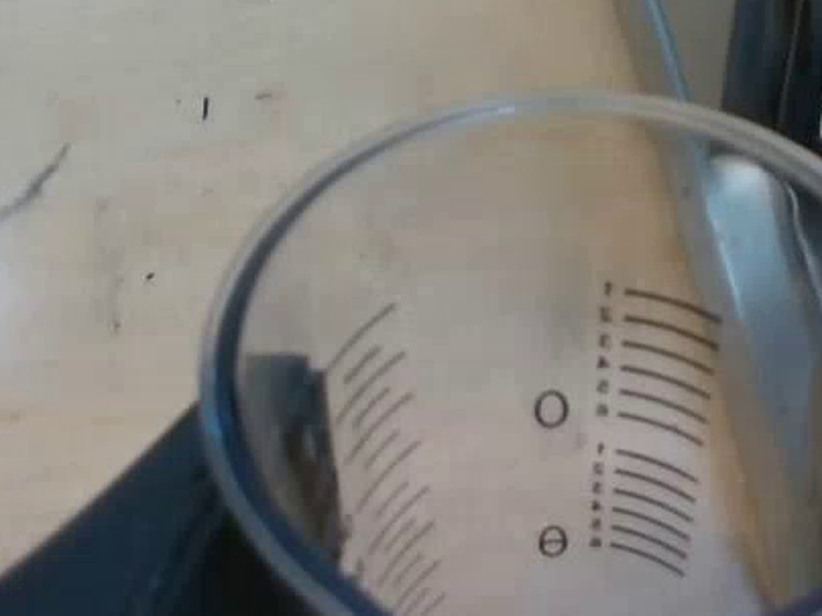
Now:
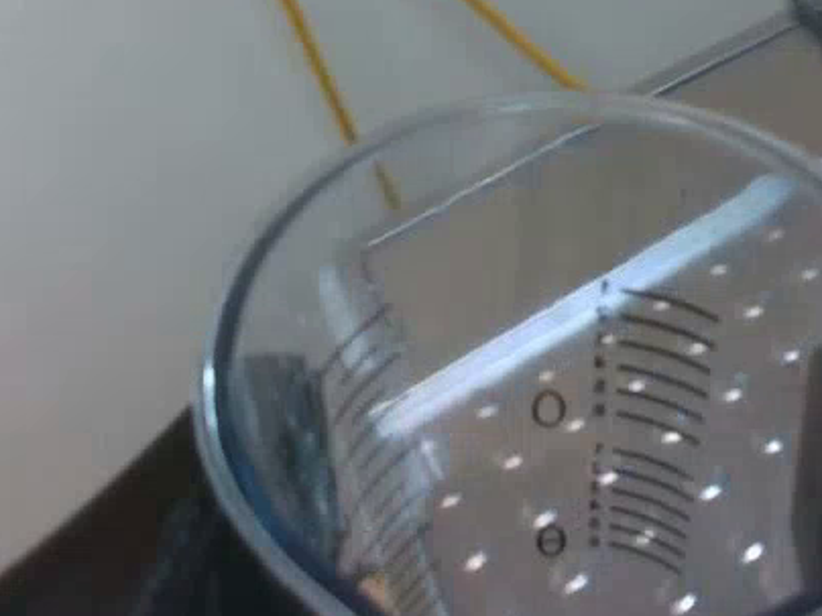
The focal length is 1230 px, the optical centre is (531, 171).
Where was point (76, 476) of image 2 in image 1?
out of view
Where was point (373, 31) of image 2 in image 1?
out of view
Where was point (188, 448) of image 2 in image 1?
on the gripper
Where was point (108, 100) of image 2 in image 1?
out of view
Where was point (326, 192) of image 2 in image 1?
moved
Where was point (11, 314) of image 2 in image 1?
out of view
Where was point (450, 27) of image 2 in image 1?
out of view
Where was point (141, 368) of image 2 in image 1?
out of view
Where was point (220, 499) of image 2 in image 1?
on the gripper
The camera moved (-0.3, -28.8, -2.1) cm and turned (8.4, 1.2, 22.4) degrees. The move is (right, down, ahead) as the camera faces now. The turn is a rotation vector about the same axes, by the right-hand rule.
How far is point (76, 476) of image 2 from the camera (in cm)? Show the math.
Match in image 1: out of view, so can't triangulate
Depth ~ 109.0 cm
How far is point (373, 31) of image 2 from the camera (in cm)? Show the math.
Match in image 1: out of view, so can't triangulate
Depth ~ 98.5 cm
